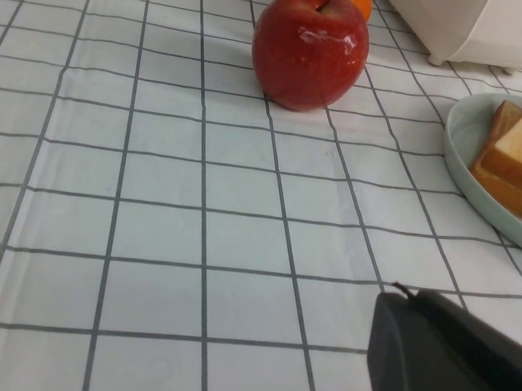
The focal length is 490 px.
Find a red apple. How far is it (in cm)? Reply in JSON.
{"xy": [309, 52], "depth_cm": 30.2}
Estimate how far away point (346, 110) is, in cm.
35.9
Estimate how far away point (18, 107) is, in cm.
27.9
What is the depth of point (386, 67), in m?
0.42
